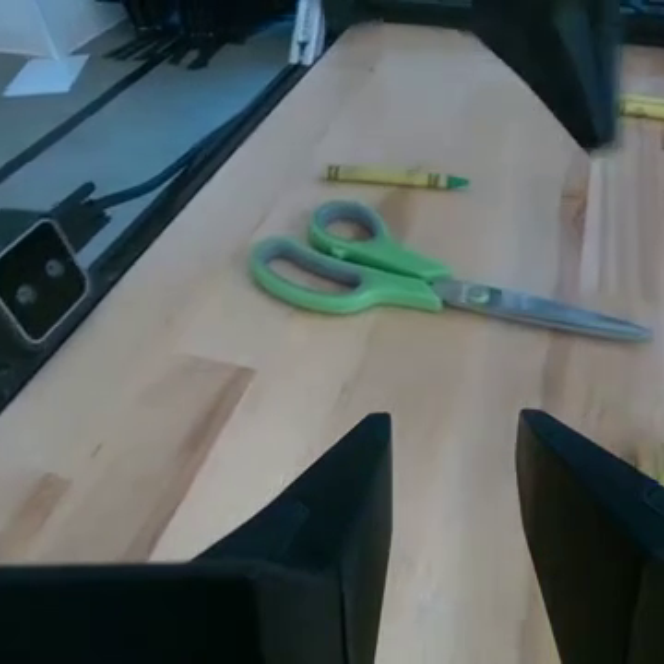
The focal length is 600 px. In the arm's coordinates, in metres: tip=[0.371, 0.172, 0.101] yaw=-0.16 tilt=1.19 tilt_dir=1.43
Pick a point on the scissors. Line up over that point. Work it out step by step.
Scissors: at (421, 279)
Spot straight below the gripper: (445, 649)
Gap right in the image ≈ -0.003 m
Gap up in the image ≈ 0.163 m
Image right, in the arm's axes = (cos(yaw), sin(yaw)) = (cos(-0.16), sin(-0.16)) = (0.987, -0.159)
Image up, in the arm's axes = (-sin(yaw), cos(yaw)) = (0.159, 0.987)
Move = gap right × image right + gap up × image up = -0.003 × (0.987, -0.159) + 0.163 × (0.159, 0.987) = (0.023, 0.161) m
Goal = tip + move = (0.371, 0.172) + (0.023, 0.161) = (0.394, 0.333) m
Distance to move = √(0.023² + 0.161²) = 0.163 m
Lined up before moving (within 0.02 m)? 0.163 ≥ 0.02, so no
